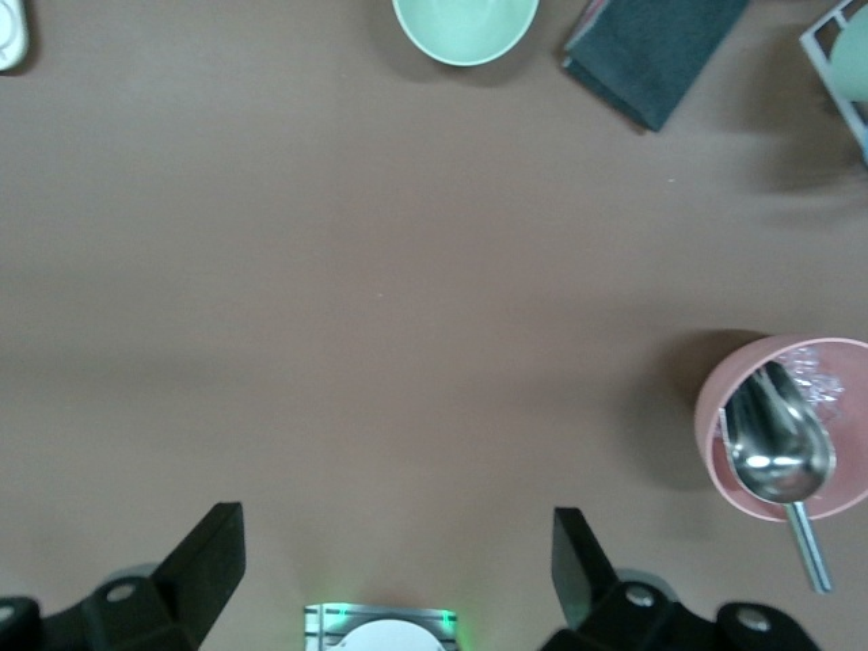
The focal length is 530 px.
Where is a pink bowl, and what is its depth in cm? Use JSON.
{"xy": [842, 356], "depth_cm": 52.4}
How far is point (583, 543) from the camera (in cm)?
12.5
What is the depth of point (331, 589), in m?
0.663
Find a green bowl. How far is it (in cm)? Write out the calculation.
Location: (459, 33)
Edge pixels: (406, 33), (524, 33)
Apparent span = 524 - 406 = 118 px
Real span ≈ 10.0 cm
Distance = focal length * real span / apparent span = 530 * 10.0 / 118 = 44.9 cm
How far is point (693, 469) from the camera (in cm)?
61.7
